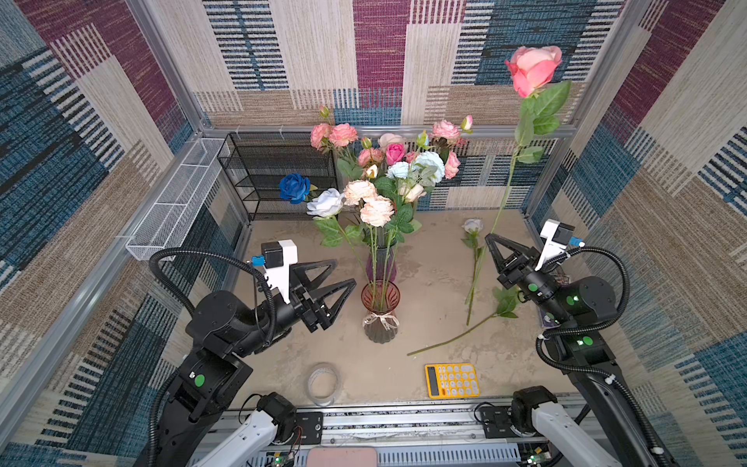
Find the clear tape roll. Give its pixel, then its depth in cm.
(319, 368), 80.1 cm
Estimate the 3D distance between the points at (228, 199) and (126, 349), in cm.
62.8
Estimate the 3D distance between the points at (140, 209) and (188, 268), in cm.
23.9
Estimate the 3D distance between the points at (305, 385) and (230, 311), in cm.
48.8
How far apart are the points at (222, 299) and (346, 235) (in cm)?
34.5
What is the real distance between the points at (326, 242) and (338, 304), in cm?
25.2
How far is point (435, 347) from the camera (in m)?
0.885
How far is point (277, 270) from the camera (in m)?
0.436
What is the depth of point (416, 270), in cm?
105.8
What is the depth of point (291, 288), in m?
0.463
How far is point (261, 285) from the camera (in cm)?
43.8
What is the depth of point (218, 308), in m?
0.383
